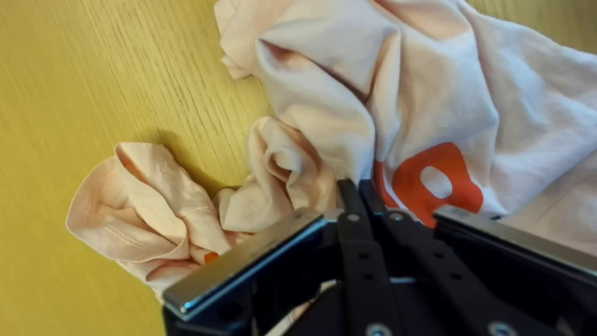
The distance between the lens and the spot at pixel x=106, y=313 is 30.8 cm.
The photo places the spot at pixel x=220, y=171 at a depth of 25.1 cm.
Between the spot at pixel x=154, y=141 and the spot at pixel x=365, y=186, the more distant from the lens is the spot at pixel x=154, y=141.
